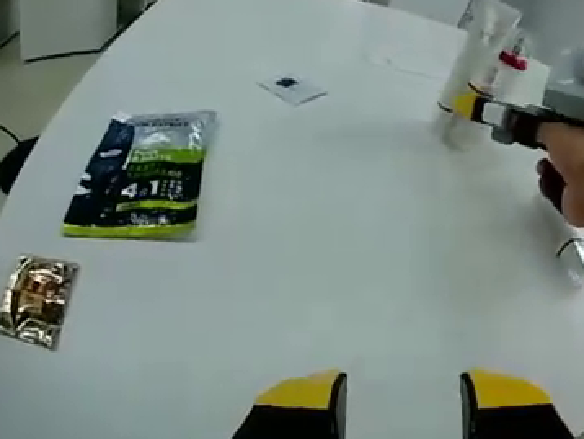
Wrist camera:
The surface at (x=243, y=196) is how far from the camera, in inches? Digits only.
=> 10.9
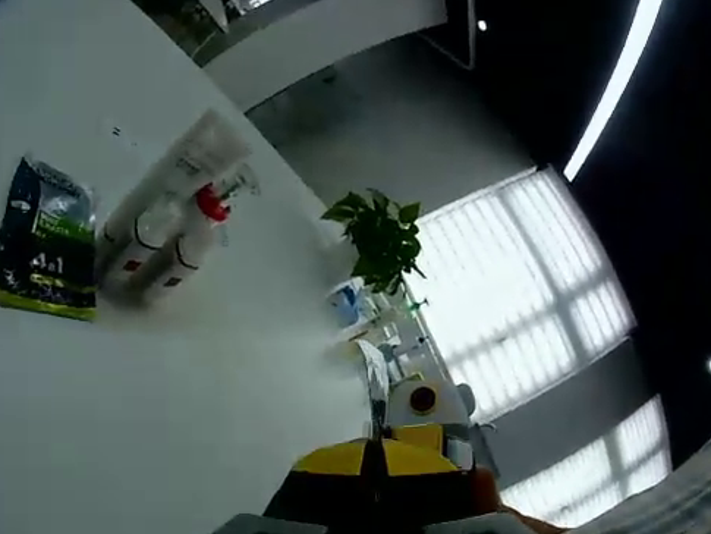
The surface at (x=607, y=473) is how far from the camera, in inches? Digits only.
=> 60.7
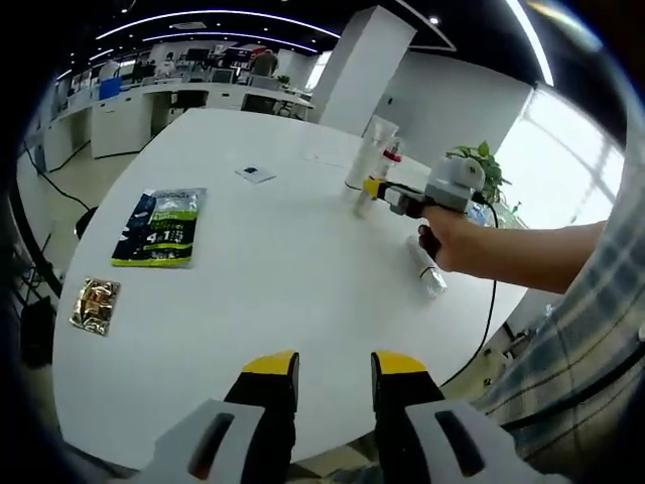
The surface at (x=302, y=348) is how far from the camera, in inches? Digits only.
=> 7.5
